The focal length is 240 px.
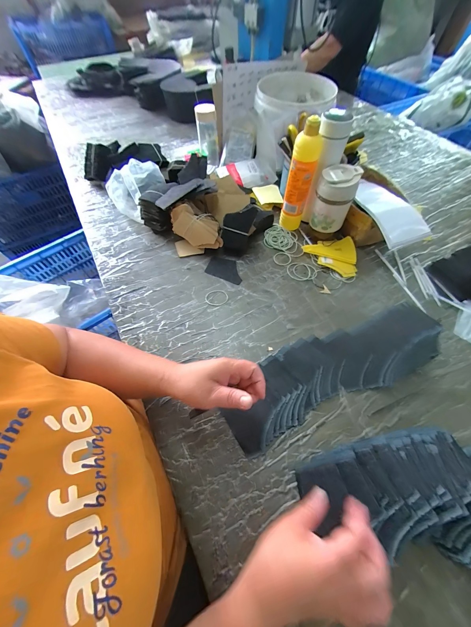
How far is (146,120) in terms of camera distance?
955 millimetres

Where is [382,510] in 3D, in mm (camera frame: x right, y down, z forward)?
(189, 255, 303)

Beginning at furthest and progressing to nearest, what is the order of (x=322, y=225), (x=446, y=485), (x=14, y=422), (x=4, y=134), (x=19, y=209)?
1. (x=19, y=209)
2. (x=4, y=134)
3. (x=322, y=225)
4. (x=446, y=485)
5. (x=14, y=422)

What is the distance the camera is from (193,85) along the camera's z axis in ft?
3.058

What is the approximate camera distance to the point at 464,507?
0.290m

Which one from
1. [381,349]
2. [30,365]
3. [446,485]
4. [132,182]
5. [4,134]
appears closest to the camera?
[30,365]

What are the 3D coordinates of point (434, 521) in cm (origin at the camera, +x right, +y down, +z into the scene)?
(24.5, 25.7, 29.0)

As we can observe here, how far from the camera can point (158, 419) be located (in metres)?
0.382

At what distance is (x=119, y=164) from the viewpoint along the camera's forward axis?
2.083 ft

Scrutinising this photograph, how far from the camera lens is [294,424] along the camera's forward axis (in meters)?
0.377

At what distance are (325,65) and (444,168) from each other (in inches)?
29.06

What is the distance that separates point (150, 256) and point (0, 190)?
40.57 inches

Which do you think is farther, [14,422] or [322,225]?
[322,225]

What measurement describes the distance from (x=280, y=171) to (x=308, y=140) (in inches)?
8.65

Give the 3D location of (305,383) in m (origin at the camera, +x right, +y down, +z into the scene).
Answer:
(0.123, 0.122, 0.411)

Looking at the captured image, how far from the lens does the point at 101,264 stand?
0.552 metres

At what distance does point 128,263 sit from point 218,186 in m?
0.282

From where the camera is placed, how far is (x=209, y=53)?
51.23 inches

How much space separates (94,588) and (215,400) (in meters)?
0.168

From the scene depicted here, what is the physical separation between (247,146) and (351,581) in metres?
0.912

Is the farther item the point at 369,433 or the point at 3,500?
the point at 369,433

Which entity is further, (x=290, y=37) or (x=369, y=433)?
(x=290, y=37)

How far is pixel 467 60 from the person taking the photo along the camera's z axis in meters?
1.355
